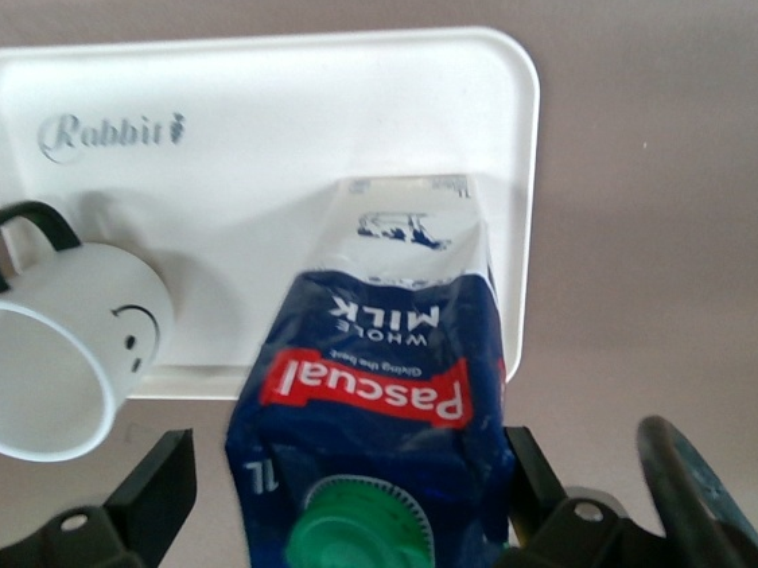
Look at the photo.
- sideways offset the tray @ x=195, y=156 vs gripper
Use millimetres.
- 94 mm left.
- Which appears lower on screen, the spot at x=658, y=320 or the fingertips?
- The fingertips.
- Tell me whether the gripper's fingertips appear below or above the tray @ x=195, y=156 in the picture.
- Below.
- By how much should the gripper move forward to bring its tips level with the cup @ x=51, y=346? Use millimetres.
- 131 mm.
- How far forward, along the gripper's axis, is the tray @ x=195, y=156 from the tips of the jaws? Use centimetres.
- 14.5 cm.
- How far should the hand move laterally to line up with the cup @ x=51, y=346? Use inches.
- 6.9 in left.
